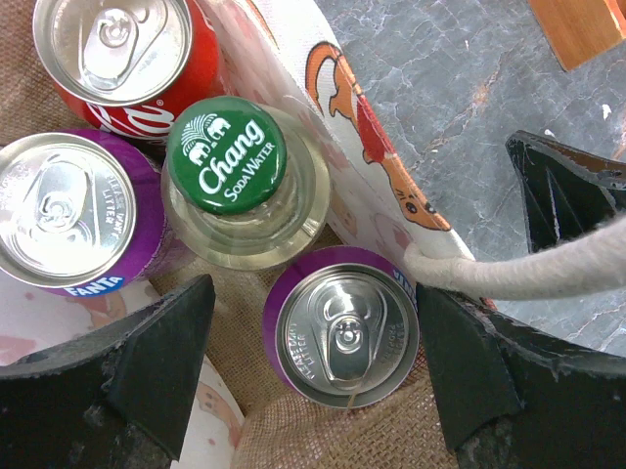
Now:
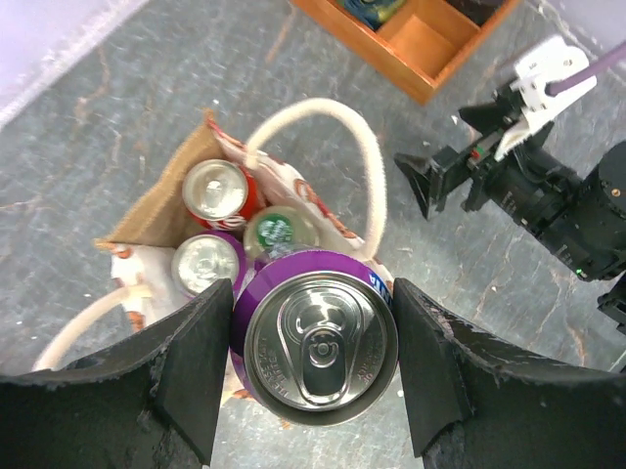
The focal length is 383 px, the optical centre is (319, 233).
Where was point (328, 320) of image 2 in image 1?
moved
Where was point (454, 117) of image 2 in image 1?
[606, 107]
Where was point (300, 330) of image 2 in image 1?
moved
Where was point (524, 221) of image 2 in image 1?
out of view
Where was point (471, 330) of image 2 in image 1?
on the gripper
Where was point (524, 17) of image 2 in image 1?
out of view
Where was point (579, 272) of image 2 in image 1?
out of view
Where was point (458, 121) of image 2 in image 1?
[609, 115]
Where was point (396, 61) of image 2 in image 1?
out of view
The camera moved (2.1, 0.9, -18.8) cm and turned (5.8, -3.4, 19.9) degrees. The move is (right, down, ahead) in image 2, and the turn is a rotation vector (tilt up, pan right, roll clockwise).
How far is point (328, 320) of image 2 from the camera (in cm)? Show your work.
In image 1: it moved, so can't triangulate
Depth ≈ 12.2 cm
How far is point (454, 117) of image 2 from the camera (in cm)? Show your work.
In image 1: (606, 107)
Lens distortion: small
With the camera's turn undone = (606, 107) rotated by (-5.8, 3.4, -19.9) degrees = (575, 51)
Shift in x = 575 − 454 = 121 px
Pixels from centre = 575 − 319 = 256 px
Depth = (focal length × move right − pixels from centre × move ahead) ÷ shift = (383 × 2.1 − 256 × (-18.8)) ÷ 121 = (804.3 − (-4812.8)) ÷ 121 = 5617.1 ÷ 121 = 46.4 cm
